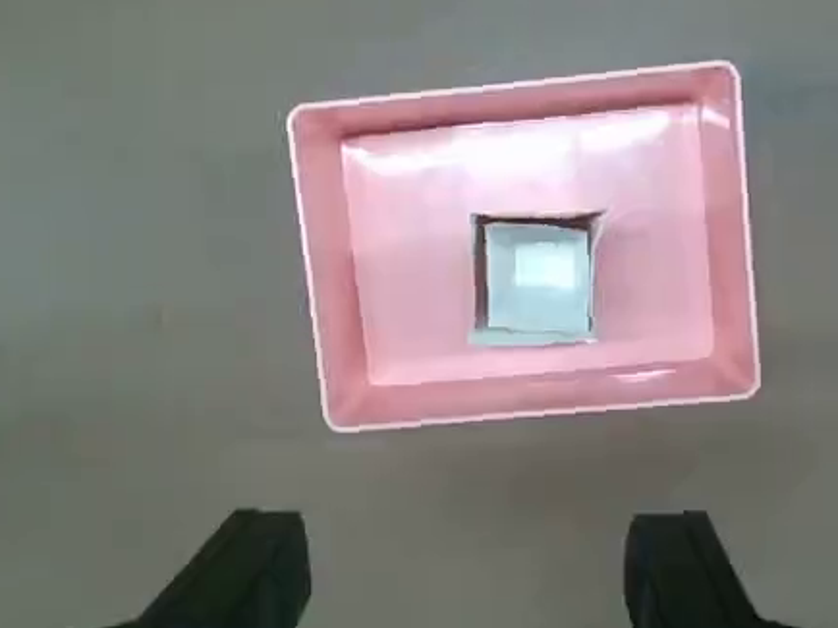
The pink tray seen at (394, 171) — how wide is it in reality? Best guess: 32.2 centimeters.
